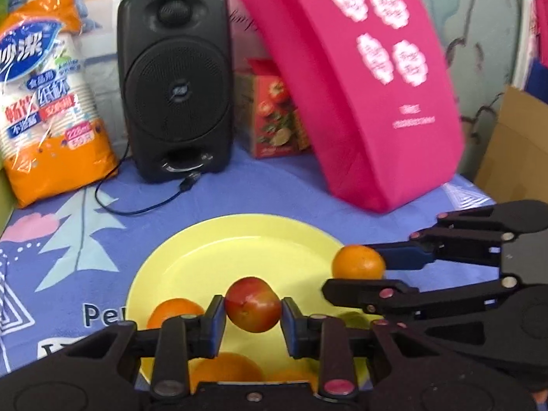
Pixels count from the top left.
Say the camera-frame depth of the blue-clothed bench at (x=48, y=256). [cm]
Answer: 23 centimeters
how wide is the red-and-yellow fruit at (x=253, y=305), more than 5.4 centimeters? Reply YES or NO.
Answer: NO
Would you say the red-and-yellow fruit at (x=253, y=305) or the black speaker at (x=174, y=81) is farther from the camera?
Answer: the black speaker
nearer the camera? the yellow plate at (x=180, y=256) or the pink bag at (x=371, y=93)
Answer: the yellow plate
